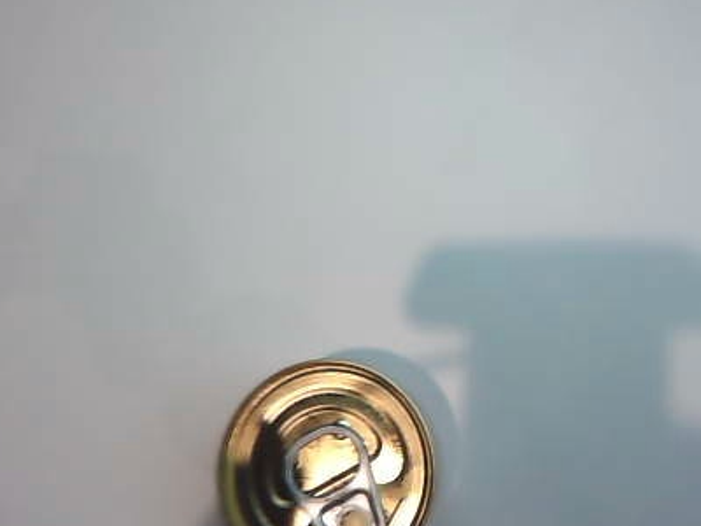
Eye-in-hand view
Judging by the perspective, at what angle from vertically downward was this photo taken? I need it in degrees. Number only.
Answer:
15
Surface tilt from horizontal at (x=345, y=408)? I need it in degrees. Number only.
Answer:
1
